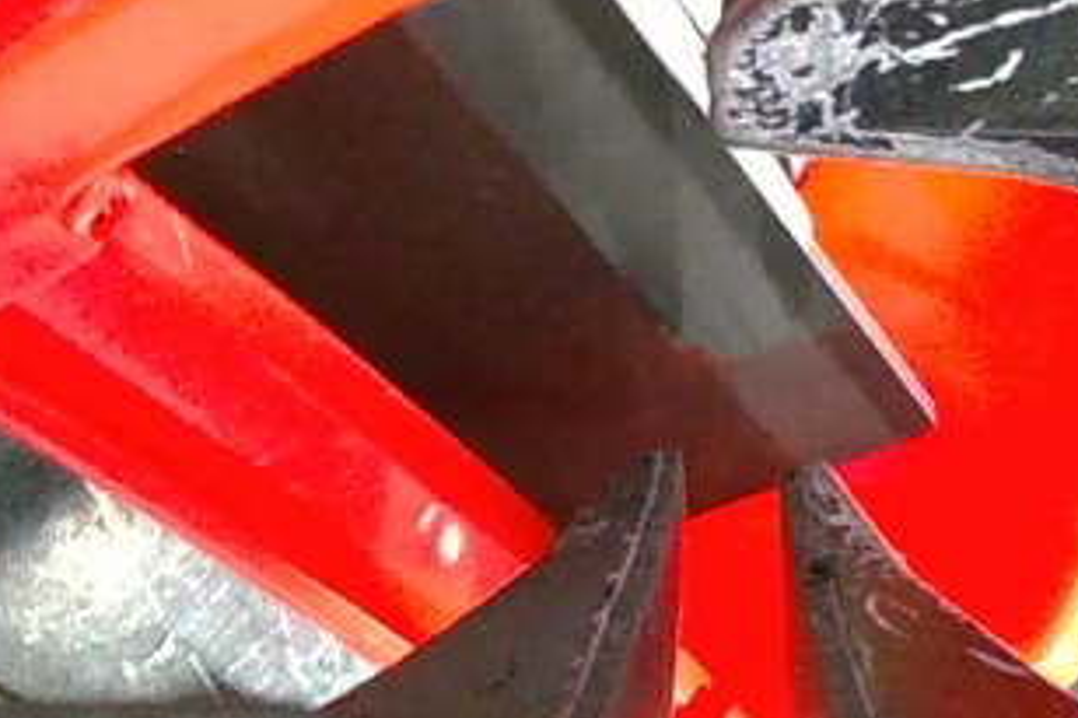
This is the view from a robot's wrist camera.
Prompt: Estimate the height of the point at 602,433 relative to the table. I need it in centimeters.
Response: ~4.0 cm

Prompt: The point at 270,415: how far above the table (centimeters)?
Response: ~3.5 cm

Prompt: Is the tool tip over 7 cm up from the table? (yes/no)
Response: no

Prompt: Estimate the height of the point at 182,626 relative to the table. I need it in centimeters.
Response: ~0.0 cm

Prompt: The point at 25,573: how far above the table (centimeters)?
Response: ~0.0 cm

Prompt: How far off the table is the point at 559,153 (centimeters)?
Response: ~5.2 cm

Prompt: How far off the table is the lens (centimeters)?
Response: ~14.7 cm

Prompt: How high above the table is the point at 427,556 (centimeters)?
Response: ~3.4 cm

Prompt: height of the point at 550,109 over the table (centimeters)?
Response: ~5.4 cm

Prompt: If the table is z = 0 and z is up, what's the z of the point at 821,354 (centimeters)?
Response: ~5.8 cm

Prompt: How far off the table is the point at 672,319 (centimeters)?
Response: ~5.0 cm

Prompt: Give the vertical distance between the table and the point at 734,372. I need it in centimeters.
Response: ~5.1 cm

